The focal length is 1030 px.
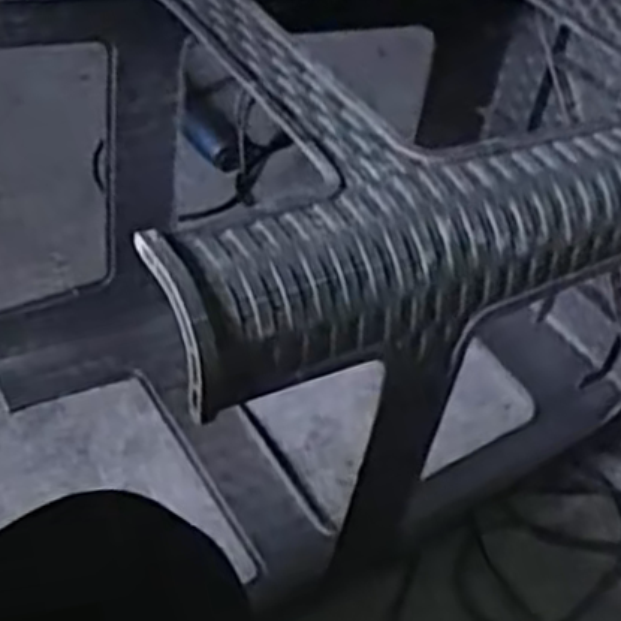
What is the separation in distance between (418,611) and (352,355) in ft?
0.93

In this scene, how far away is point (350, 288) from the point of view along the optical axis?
48.9 centimetres

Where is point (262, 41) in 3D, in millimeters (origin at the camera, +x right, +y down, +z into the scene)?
(-30, -158, 616)

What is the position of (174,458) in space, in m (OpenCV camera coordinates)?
(-0.110, 0.119, 0.809)

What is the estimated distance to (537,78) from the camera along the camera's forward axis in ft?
2.92

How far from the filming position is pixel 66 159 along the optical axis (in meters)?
1.02

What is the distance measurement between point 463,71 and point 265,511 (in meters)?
0.42

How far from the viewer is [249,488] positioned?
77.9 cm

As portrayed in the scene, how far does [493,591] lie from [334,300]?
33.8 cm

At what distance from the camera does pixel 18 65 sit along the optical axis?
114.9 centimetres

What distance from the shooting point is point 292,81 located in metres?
0.59

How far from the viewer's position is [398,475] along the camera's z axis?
0.58 metres

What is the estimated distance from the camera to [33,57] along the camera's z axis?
114.6 centimetres

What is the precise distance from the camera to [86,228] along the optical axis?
98.1cm

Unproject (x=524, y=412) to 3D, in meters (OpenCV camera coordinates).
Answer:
(0.176, 0.087, 0.885)

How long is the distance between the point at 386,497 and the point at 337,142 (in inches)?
7.86
